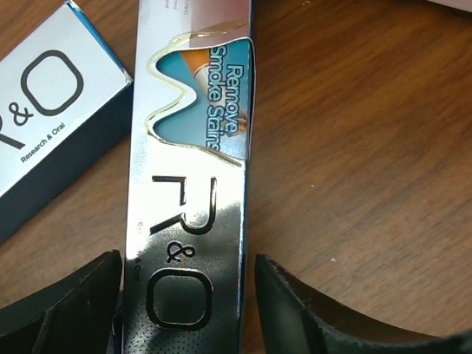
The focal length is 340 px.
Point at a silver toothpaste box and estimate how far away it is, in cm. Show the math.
Position in the image: (195, 55)
Opposite edges: (130, 176), (246, 182)
Size in pixels = √((246 - 130)² + (182 - 176)²) = 116 px
Real size ≈ 4.6 cm
Depth = focal length × real size / size in pixels = 340 × 4.6 / 116 = 13.5 cm
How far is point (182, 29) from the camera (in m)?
0.14
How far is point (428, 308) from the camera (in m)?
0.16
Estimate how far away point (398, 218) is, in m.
0.16
